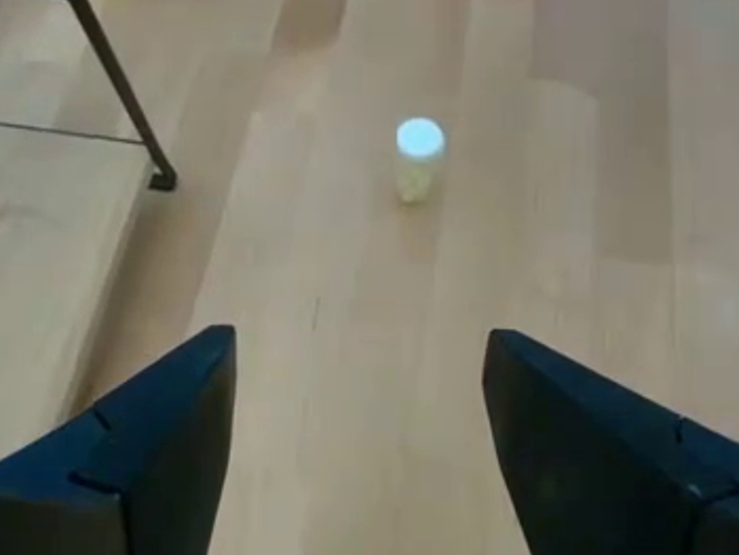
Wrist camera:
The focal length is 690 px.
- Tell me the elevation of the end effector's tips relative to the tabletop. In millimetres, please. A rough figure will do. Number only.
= 286
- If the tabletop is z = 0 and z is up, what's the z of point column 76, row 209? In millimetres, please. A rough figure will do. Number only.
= 45
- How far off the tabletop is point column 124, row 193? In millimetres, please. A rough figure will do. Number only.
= 46
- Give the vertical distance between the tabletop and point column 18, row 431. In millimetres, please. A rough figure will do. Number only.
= 44
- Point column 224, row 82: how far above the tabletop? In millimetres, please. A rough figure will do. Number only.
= 0
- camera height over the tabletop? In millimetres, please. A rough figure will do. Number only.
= 394
